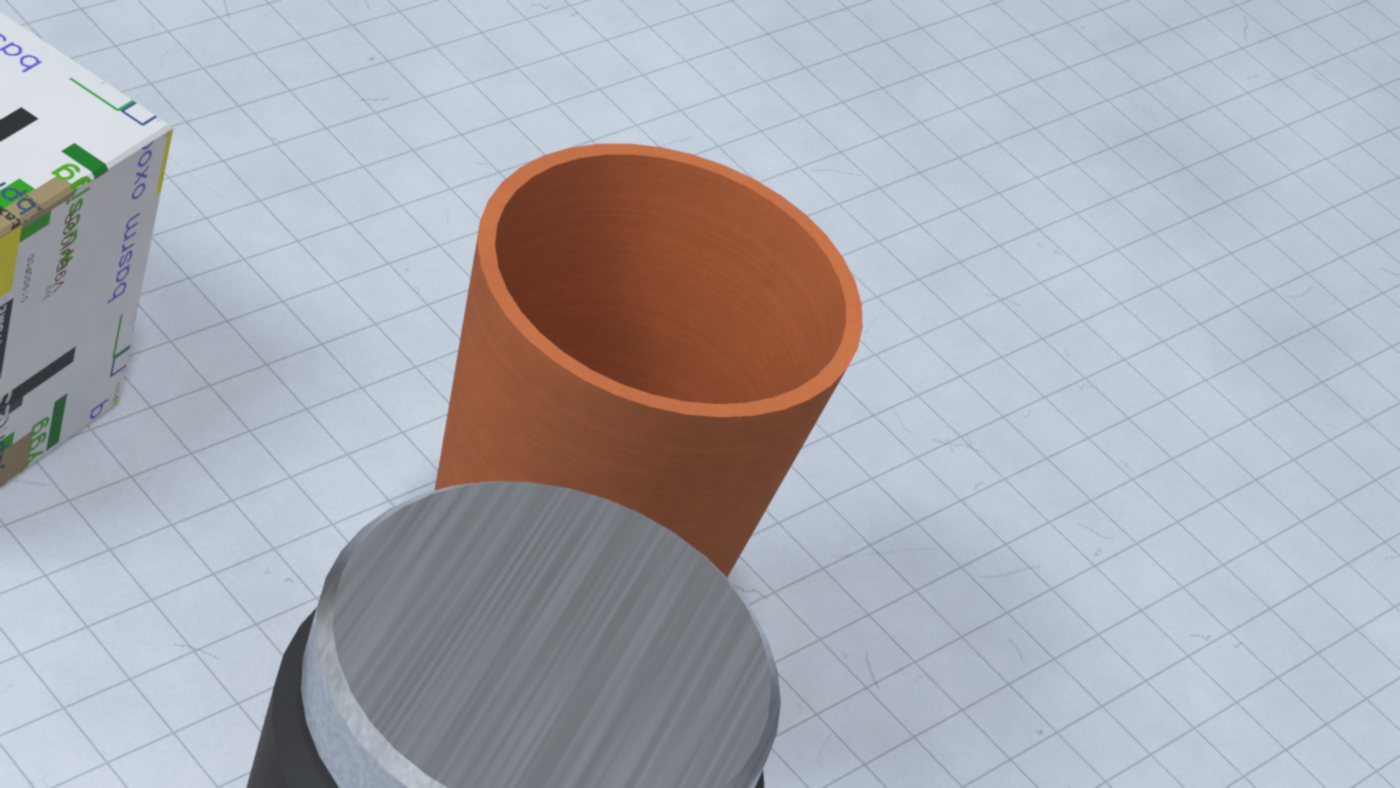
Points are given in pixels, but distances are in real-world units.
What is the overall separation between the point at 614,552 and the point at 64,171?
0.17 metres

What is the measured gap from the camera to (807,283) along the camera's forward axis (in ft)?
1.75

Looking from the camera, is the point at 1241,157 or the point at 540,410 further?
the point at 1241,157

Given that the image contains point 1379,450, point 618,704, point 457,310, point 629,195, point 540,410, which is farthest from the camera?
point 1379,450

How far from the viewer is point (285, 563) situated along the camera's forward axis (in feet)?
1.95

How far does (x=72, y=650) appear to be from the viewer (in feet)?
1.85

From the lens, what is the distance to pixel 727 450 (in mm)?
499

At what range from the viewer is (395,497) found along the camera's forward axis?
24.21 inches

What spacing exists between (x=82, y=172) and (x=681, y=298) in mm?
112

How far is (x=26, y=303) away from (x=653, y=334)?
0.12 metres

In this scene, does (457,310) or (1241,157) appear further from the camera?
(1241,157)

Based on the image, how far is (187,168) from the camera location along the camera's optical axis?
0.67m

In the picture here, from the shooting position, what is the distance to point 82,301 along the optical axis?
572mm

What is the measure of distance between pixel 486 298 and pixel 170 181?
0.613 ft

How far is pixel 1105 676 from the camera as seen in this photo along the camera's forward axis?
2.080ft

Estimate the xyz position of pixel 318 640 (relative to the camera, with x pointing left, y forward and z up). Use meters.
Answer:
(0.052, 0.406, -0.033)

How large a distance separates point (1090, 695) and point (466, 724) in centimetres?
25.6

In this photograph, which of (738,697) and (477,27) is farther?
(477,27)

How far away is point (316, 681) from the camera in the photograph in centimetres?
40.5

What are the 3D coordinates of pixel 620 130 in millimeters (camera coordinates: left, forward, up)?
(19, 723, 64)

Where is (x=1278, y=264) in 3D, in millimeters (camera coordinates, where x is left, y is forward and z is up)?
(-147, 757, 33)

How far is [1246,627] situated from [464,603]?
286 millimetres

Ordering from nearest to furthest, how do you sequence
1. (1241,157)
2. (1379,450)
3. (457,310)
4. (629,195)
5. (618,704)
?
(618,704) → (629,195) → (457,310) → (1379,450) → (1241,157)
